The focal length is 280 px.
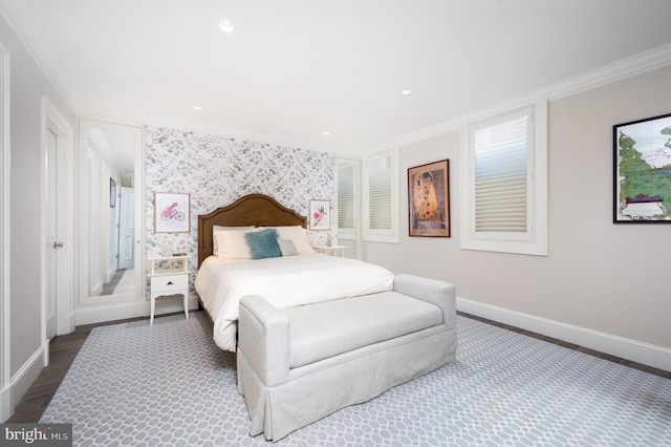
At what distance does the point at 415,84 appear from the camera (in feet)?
9.37

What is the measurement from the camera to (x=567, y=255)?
281cm

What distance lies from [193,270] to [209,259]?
1.46 feet

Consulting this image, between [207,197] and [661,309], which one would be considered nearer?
[661,309]

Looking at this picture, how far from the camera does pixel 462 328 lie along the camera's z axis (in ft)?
10.3

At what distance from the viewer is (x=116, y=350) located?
8.48ft

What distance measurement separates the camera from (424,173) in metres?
4.25

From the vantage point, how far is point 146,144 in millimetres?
3600

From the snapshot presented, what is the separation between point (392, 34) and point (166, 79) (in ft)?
6.98

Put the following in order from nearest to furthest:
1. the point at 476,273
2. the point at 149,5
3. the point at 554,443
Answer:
1. the point at 554,443
2. the point at 149,5
3. the point at 476,273

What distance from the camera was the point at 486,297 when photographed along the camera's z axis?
11.4 ft

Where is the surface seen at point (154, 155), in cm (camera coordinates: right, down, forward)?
(-231, -87, 364)

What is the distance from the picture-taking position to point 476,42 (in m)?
2.18

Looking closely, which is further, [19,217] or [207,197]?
[207,197]

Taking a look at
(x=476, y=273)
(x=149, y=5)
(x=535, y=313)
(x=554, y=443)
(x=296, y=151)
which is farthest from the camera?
(x=296, y=151)

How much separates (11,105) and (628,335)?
494 cm

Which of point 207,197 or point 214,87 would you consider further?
point 207,197

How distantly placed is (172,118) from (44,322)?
2592mm

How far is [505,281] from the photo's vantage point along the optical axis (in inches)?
130

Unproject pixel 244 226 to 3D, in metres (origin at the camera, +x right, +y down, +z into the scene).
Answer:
(-1.31, 0.04, 4.12)

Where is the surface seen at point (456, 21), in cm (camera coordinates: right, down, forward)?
(83, -139, 196)

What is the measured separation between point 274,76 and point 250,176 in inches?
74.7

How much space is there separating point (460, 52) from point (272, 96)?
1863 mm
